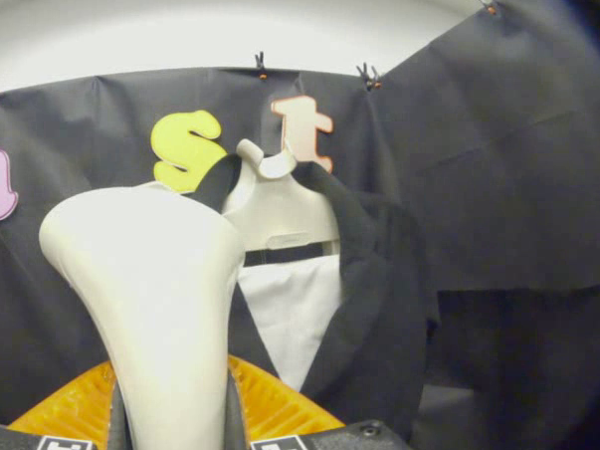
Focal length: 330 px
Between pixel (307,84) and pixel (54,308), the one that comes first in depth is pixel (54,308).
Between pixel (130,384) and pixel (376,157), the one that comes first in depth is pixel (130,384).
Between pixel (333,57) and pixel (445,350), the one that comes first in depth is pixel (445,350).
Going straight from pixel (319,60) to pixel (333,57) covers 67 mm.
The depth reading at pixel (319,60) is 884 mm.
